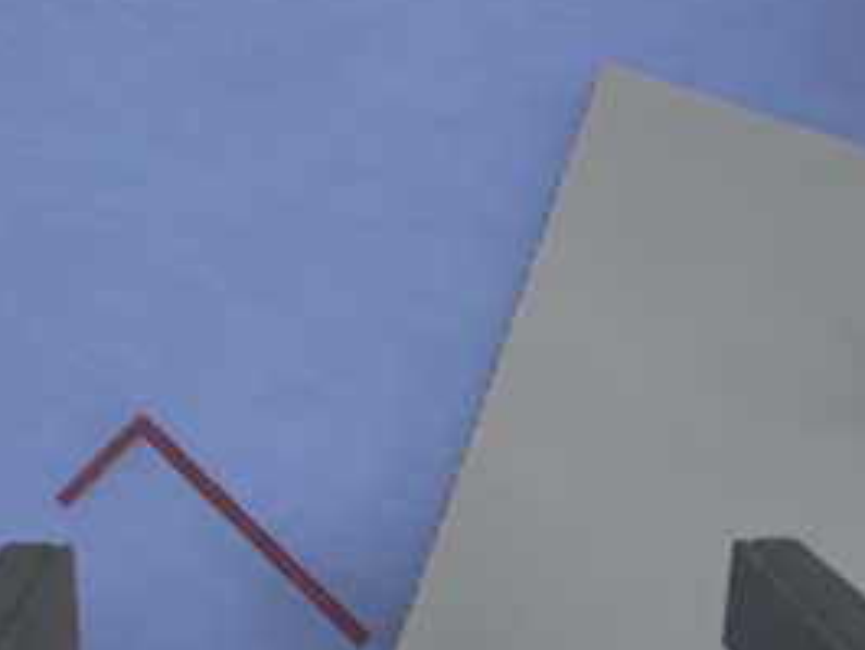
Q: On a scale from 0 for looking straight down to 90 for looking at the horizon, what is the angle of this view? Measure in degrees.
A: 17
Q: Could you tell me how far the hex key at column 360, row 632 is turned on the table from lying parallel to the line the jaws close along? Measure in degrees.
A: 43
